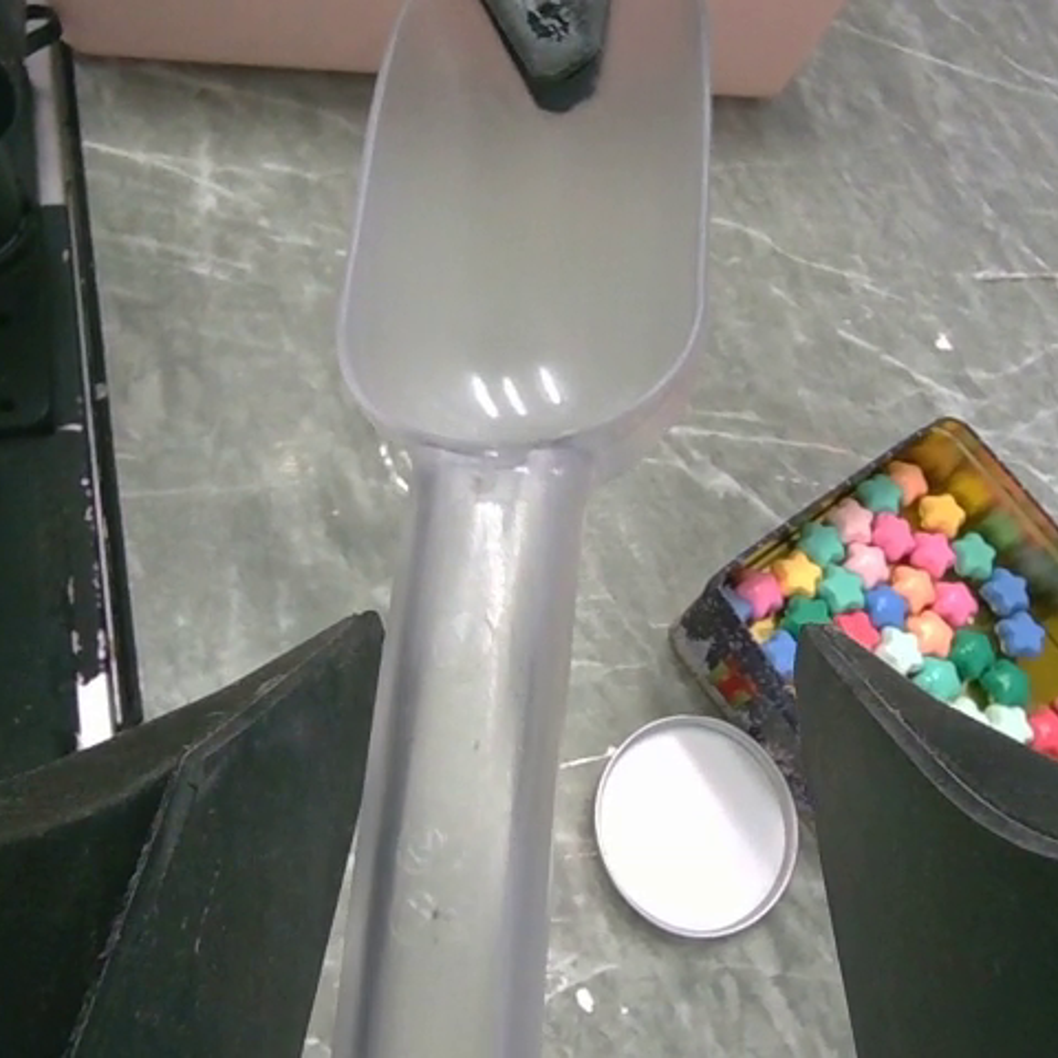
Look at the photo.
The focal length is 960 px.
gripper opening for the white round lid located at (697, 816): 8.5 cm
